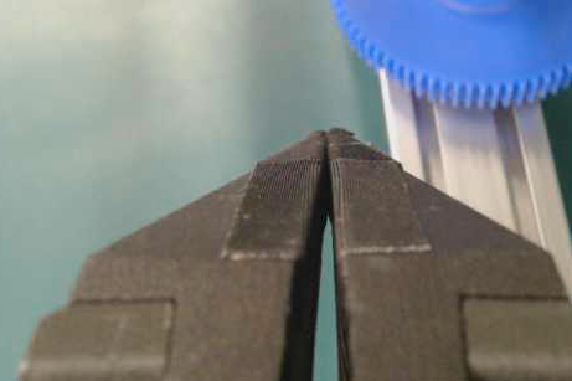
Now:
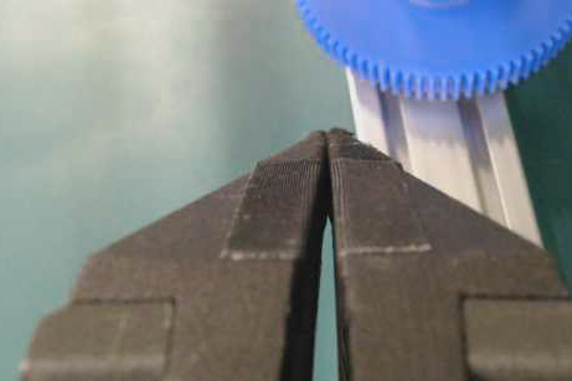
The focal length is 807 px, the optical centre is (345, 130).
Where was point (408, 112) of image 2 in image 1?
[443, 120]
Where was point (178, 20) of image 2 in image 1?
[207, 12]
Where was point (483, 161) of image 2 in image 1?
[517, 172]
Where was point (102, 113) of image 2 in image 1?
[128, 105]
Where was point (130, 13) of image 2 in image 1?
[159, 2]
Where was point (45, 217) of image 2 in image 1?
[69, 210]
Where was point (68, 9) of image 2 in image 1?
out of view
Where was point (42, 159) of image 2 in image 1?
[67, 150]
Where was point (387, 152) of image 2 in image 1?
[419, 158]
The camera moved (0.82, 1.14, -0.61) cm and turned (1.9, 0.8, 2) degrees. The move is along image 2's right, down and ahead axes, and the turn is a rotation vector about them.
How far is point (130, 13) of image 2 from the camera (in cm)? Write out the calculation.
In image 1: (159, 2)
Lens distortion: small
With the camera's turn undone = (159, 2) rotated by (-1.9, -0.8, -2) degrees = (144, 36)
Parallax in y = 36 - 13 = 23 px
Pixels from centre = 36 - 130 = -94 px
Depth = (focal length × move down - pixels from centre × move ahead) / parallax = (807 × 1.14 - (-94) × (-0.61)) / 23 = (919.98 - 57.34) / 23 = 862.64 / 23 = 37.5 cm
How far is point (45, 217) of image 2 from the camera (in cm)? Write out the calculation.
In image 1: (69, 210)
Lens distortion: small
With the camera's turn undone = (69, 210) rotated by (-1.9, -0.8, -2) degrees = (59, 247)
Parallax in y = 247 - 217 = 30 px
Pixels from centre = 247 - 130 = 117 px
Depth = (focal length × move down - pixels from centre × move ahead) / parallax = (807 × 1.14 - 117 × (-0.61)) / 30 = (919.98 - (-71.37)) / 30 = 991.35 / 30 = 33.0 cm
